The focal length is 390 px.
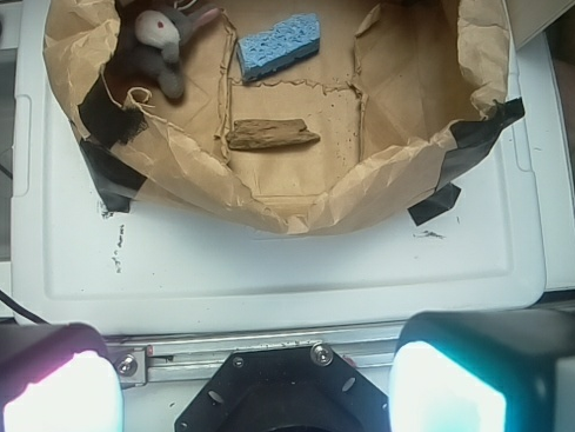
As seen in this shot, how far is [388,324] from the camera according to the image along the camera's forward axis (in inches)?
11.87

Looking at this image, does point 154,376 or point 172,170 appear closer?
point 172,170

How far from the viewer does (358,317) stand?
301 millimetres

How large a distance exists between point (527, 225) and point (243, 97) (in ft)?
0.814

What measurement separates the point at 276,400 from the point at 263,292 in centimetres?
7.7

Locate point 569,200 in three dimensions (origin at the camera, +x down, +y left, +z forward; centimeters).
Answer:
(-1.2, -23.2, 32.8)

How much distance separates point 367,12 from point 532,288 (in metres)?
0.258

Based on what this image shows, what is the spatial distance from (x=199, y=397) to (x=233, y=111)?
0.720ft

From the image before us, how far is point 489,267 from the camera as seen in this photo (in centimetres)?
31.4

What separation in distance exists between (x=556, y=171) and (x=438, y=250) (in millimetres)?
124

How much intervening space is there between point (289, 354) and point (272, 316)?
0.031 metres

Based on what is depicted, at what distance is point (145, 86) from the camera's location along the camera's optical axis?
298 millimetres

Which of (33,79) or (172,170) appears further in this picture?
(33,79)

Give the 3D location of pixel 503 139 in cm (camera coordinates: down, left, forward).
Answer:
(-6.2, -17.7, 32.7)

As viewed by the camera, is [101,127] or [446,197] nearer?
[101,127]

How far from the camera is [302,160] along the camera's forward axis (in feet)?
1.011

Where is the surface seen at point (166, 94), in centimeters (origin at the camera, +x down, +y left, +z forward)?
(-9.5, 9.4, 29.3)

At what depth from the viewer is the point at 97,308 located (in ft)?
0.928

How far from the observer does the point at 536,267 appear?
0.317 meters

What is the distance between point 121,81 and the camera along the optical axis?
293 millimetres

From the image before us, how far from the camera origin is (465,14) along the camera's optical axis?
21.6 centimetres
